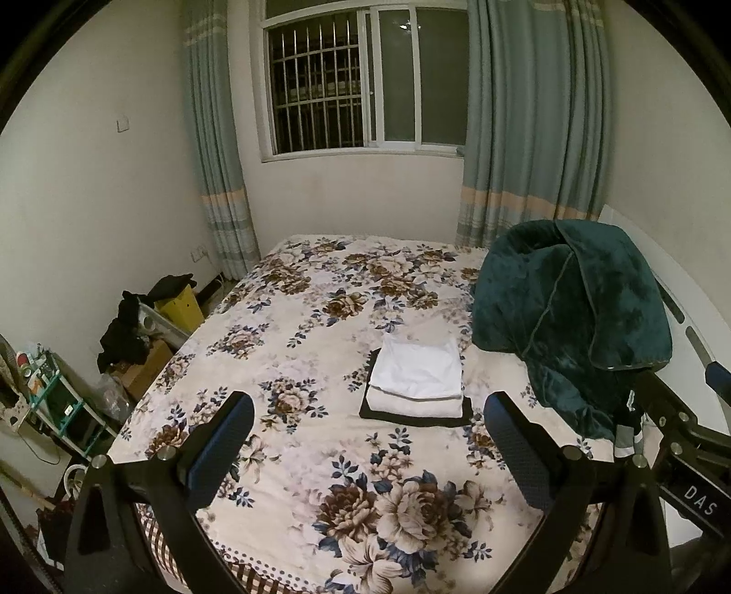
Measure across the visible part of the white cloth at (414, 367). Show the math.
Actual size ≈ 20.1 cm
Edges: (374, 365), (461, 371)
Apparent size = √((461 - 374)² + (371 - 365)²) = 87 px
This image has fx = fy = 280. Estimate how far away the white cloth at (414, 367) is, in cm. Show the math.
Distance = focal length · actual size / apparent size = 280 · 20.1 / 87 = 64.7 cm
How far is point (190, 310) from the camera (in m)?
1.379
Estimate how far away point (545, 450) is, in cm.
7.2
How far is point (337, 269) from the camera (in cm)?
113.3
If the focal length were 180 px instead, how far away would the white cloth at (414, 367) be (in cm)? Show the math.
Distance = focal length · actual size / apparent size = 180 · 20.1 / 87 = 41.6 cm
